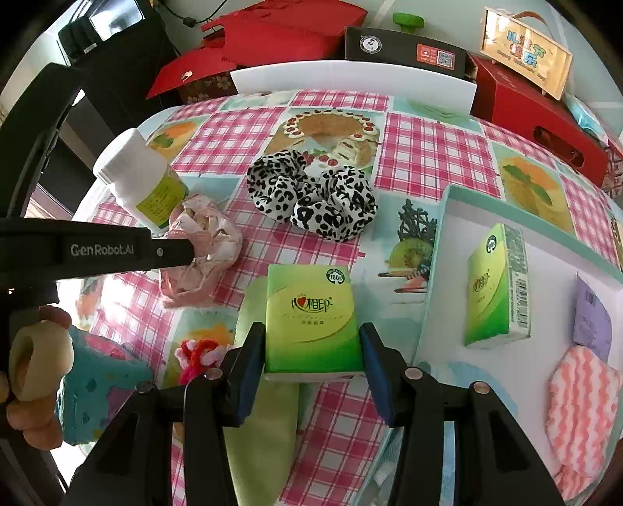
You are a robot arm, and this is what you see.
- The spot at pixel (368, 206) — depth?
- The spot at pixel (368, 206) sits about 0.154m away.
- closer to camera: the spot at pixel (384, 144) or the spot at pixel (181, 139)?
- The spot at pixel (384, 144), I think.
- Estimate the depth separation of the spot at pixel (441, 109) relative to the spot at pixel (268, 252).
- Looks like 0.040m.
